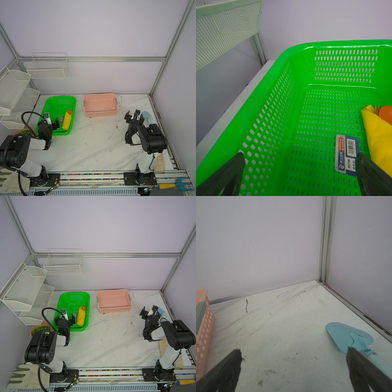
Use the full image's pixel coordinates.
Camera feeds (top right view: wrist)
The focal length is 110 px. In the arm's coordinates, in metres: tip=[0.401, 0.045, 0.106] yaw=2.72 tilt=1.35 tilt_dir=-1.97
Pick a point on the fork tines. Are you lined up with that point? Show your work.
Fork tines: pixel (376, 109)
Going straight down, the gripper lands at: (307, 192)
Gap right in the image ≈ 0.157 m
Gap up in the image ≈ 0.125 m
Image right, in the arm's axes = (cos(yaw), sin(yaw)) = (cos(2.72), sin(2.72)) = (-0.912, 0.409)
Image up, in the arm's axes = (-sin(yaw), cos(yaw)) = (-0.409, -0.912)
Move = gap right × image right + gap up × image up = 0.157 × (-0.912, 0.409) + 0.125 × (-0.409, -0.912) = (-0.194, -0.050) m
New position = tip + move = (0.401, 0.045) + (-0.194, -0.050) = (0.207, -0.005) m
Length of the move = √((-0.194)² + (-0.050)²) = 0.200 m
Lined up (within 0.02 m)? 0.200 ≥ 0.02, so no
